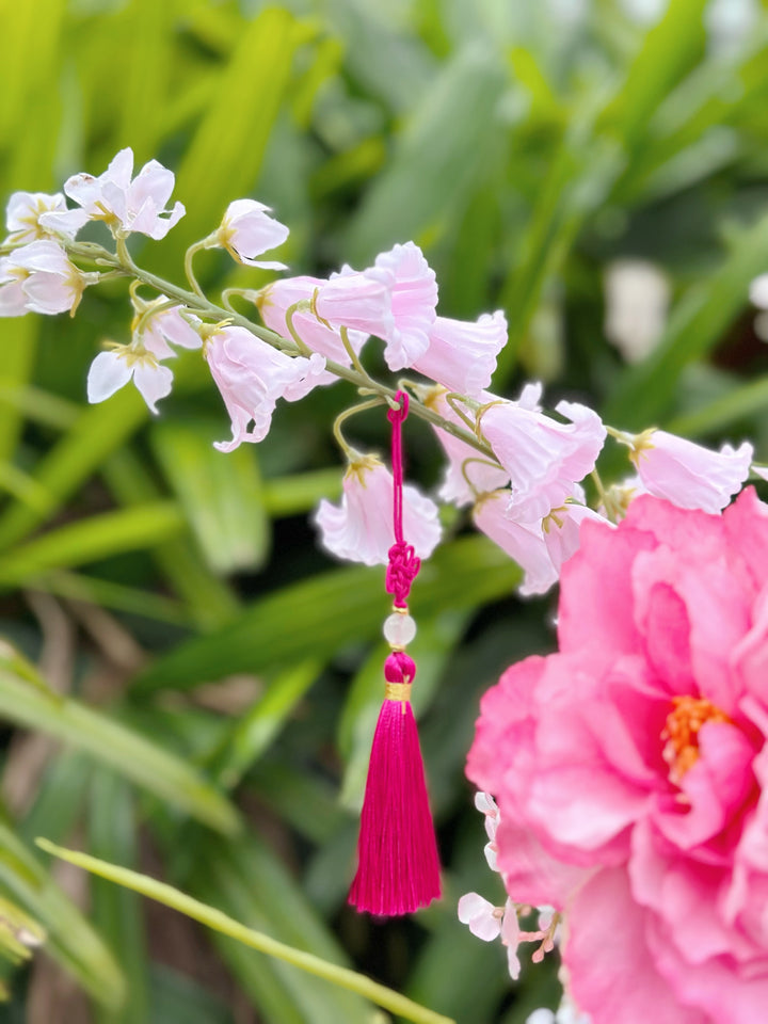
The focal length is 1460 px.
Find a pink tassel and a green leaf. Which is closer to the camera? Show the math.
Pink tassel: at (396, 754), depth: about 24.9 cm
Green leaf: at (332, 617), depth: about 47.4 cm
Compare the depths: 24.9 < 47.4
Closer to the camera: pink tassel
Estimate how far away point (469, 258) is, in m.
0.553
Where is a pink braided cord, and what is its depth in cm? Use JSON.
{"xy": [400, 549], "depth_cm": 25.1}
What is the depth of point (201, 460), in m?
0.522
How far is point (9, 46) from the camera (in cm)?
49.8
